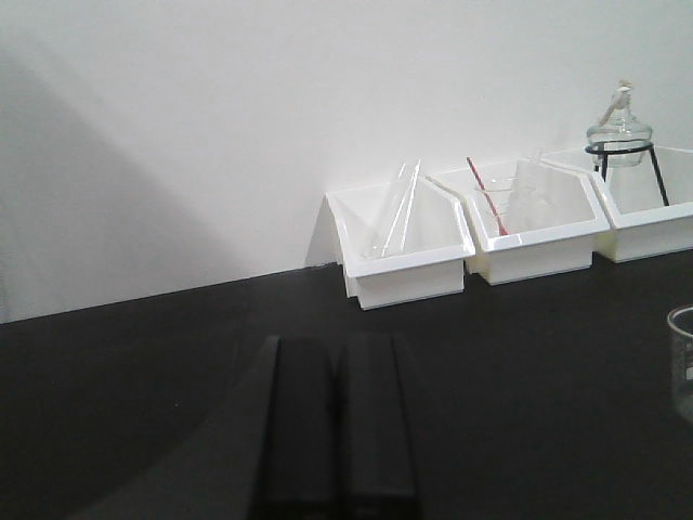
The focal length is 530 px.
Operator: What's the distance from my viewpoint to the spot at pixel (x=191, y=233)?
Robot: 0.808m
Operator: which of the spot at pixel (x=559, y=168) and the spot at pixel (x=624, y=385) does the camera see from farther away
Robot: The spot at pixel (x=559, y=168)
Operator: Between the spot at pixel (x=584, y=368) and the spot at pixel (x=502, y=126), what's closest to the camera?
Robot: The spot at pixel (x=584, y=368)
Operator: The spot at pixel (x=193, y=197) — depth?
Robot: 0.794m
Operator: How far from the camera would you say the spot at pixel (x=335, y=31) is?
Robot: 0.758m
